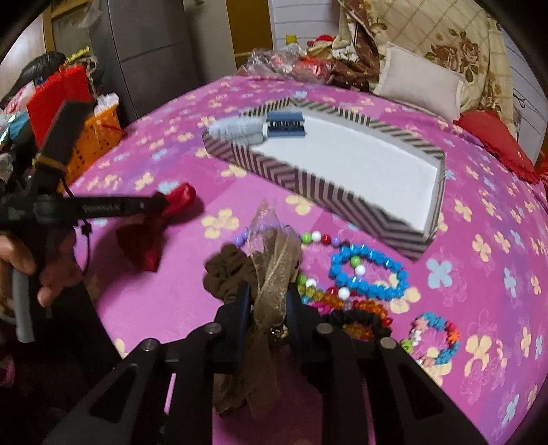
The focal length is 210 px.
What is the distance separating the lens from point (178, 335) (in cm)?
14.4

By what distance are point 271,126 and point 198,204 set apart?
0.619 ft

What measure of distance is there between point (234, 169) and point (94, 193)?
0.293 m

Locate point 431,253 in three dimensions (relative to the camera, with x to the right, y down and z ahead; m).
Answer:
(0.169, 0.019, 0.162)

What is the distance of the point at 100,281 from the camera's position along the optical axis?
0.180 m

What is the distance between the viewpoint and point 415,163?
0.839ft

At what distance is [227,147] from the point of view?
0.259m

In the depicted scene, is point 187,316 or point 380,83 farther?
point 380,83

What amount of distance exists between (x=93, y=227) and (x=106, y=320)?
0.543ft

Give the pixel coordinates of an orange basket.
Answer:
(92, 137)

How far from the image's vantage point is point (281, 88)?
59.4 centimetres

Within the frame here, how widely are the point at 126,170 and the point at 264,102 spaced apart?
1.258 ft

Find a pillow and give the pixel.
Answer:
[418, 82]

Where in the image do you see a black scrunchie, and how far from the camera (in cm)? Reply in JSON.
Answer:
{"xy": [356, 320], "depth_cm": 12.6}

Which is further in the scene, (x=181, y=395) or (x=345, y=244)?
(x=345, y=244)

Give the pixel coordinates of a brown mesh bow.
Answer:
(274, 274)

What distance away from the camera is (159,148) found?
369mm

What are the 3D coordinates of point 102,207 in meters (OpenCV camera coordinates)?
(-0.117, -0.020, 0.118)

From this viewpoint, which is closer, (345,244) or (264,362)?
(264,362)

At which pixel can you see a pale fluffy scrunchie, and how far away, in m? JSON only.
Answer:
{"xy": [236, 132], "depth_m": 0.276}

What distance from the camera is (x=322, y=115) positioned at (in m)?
0.354

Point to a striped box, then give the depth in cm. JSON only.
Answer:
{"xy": [267, 164], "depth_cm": 22.8}

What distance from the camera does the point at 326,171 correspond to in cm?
25.3
